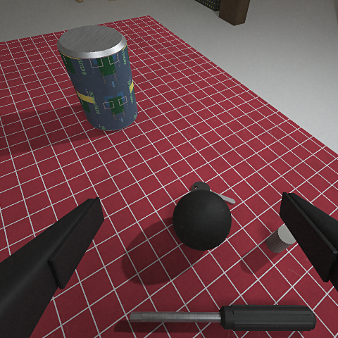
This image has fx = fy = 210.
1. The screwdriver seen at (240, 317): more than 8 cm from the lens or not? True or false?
True.
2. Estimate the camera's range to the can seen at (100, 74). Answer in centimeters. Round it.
24 cm.
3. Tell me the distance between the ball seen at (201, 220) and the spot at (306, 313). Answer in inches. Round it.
5 in.
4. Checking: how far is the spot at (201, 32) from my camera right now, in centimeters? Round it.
208 cm.
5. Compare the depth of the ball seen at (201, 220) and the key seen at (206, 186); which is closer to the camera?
The ball.
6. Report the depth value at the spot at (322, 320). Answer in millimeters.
176 mm.
